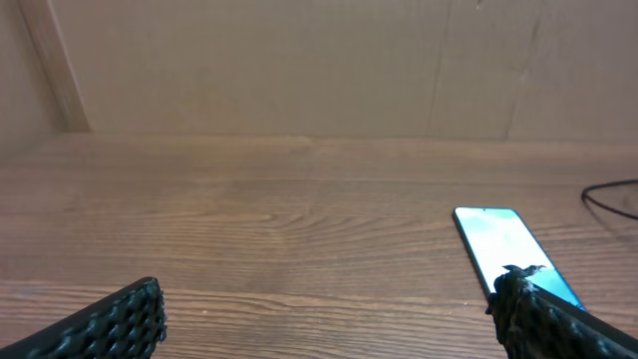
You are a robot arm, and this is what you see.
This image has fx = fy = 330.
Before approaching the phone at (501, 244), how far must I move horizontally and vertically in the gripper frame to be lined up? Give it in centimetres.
right: 19.6, down: 14.2
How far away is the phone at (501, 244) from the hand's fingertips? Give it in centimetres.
32.0
